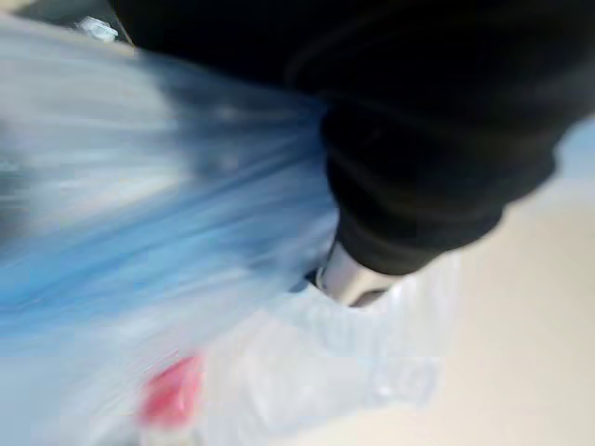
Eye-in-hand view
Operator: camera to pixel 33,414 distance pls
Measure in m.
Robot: 0.116 meters
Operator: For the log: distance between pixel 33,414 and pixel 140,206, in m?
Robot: 0.101 meters
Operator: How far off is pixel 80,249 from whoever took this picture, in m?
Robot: 0.097 meters
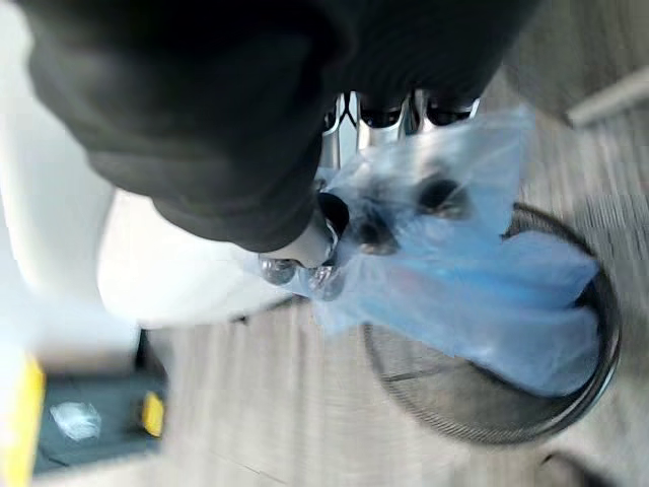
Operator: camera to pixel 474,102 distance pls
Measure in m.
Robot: 0.080 meters
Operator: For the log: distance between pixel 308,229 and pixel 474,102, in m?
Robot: 0.052 meters
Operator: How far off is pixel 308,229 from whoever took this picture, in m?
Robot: 0.083 meters
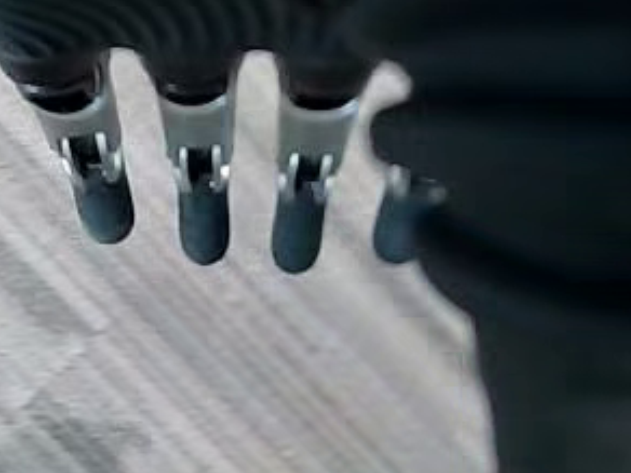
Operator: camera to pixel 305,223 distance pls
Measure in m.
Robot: 0.172 meters
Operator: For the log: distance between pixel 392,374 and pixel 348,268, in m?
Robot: 0.107 meters
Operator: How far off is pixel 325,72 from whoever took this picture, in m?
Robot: 0.101 meters
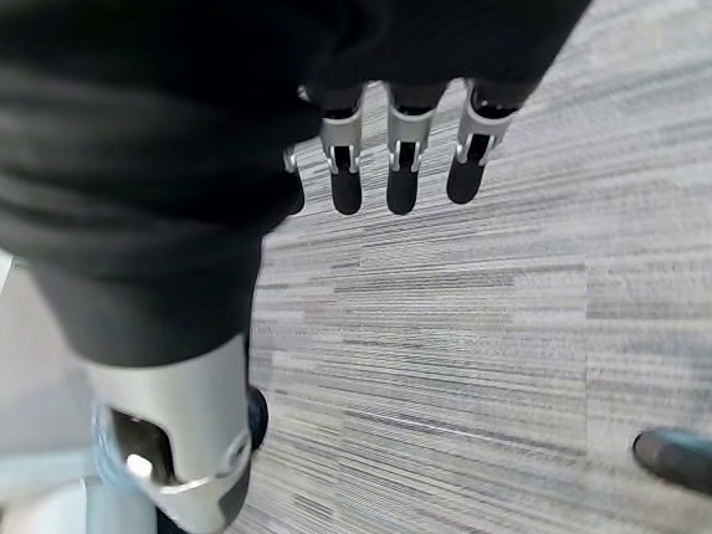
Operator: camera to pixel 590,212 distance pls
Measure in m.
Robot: 0.607 meters
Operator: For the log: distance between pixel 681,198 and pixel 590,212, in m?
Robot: 0.102 meters
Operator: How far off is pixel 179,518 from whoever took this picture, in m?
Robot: 0.091 meters
